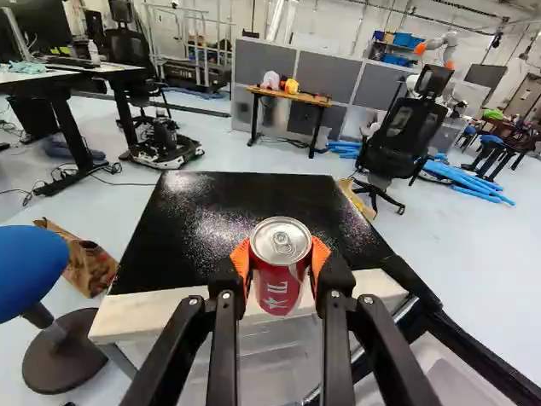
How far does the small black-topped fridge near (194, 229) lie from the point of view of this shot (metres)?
0.38 m.

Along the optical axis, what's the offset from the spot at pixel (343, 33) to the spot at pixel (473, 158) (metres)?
-1.83 m.

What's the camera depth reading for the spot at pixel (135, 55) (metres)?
2.08 m.

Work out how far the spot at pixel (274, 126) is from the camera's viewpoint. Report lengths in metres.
3.14 m.

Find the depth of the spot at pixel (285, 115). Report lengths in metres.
3.02 m.

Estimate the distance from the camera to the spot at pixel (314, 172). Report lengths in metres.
2.47 m.

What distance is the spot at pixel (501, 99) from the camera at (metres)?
6.12 m.

